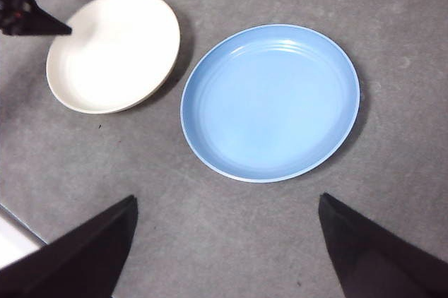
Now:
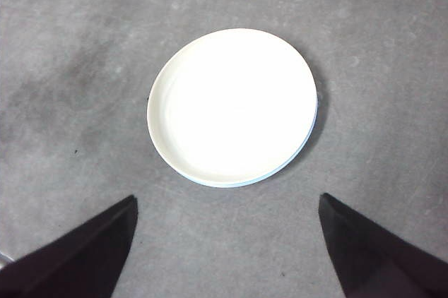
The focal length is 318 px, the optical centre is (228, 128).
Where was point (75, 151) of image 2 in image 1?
[99, 126]
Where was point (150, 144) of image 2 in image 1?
[176, 128]
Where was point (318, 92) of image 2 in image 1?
[360, 93]
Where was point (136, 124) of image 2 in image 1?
[162, 106]
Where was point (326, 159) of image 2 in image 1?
[361, 166]
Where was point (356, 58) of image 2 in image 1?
[407, 59]
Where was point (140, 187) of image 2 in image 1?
[159, 171]
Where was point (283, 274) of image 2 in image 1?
[298, 283]
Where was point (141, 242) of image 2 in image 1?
[155, 227]
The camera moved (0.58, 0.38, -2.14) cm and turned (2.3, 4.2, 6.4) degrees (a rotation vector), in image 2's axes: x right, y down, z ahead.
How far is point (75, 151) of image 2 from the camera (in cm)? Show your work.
Same point in image 1: (99, 126)
Lens distortion: small
Corrected for the turn = (99, 126) rotated by (-2.3, -4.2, -6.4) degrees = (72, 155)
Disparity in y = 155 - 151 = 4 px, too small to triangulate
Depth by eye ≈ 43.9 cm
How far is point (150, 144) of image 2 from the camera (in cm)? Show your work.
Same point in image 1: (176, 128)
Lens distortion: small
Corrected for the turn = (176, 128) rotated by (-2.3, -4.2, -6.4) degrees = (153, 148)
Disparity in y = 148 - 144 = 4 px, too small to triangulate
Depth by eye ≈ 41.7 cm
